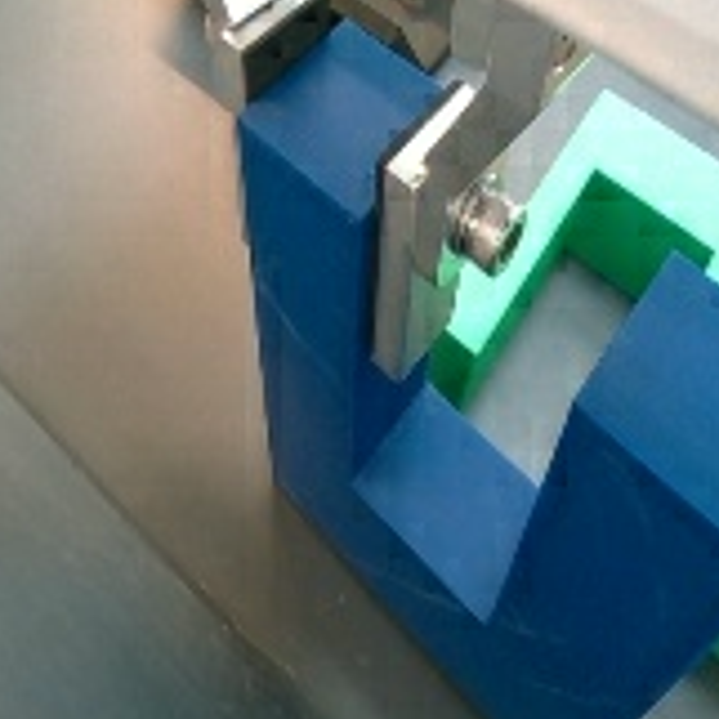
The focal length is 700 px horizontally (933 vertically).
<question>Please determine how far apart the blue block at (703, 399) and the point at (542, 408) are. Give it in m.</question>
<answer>Straight-line distance, the blue block at (703, 399) to the point at (542, 408): 0.126 m.</answer>
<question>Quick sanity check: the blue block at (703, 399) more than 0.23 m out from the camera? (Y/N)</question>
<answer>N</answer>
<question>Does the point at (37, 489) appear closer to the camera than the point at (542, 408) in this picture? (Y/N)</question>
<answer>Y</answer>
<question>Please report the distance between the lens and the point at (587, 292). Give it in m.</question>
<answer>The point at (587, 292) is at a depth of 0.247 m.</answer>
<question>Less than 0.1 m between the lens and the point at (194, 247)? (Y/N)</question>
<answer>N</answer>
